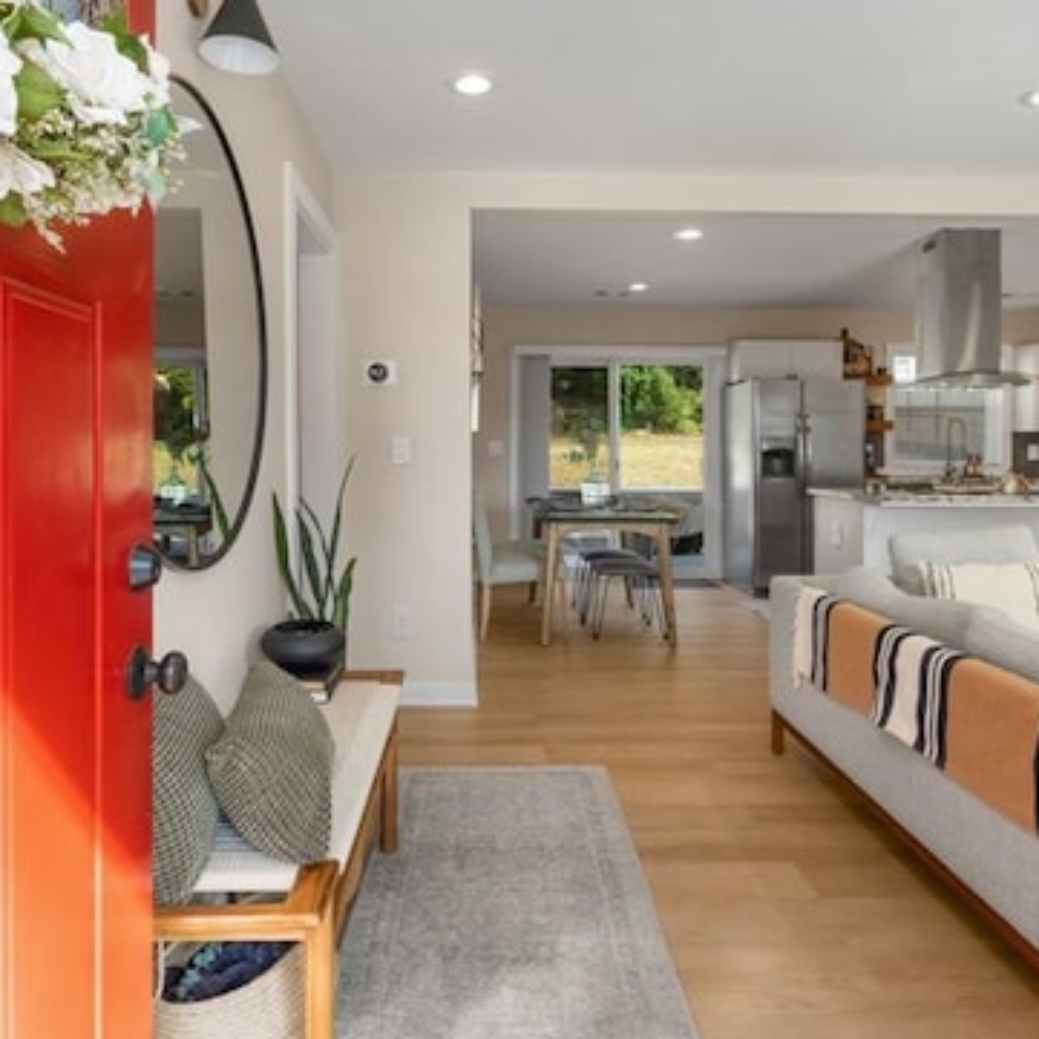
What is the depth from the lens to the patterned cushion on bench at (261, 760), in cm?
136.3
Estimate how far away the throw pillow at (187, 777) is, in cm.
132.7
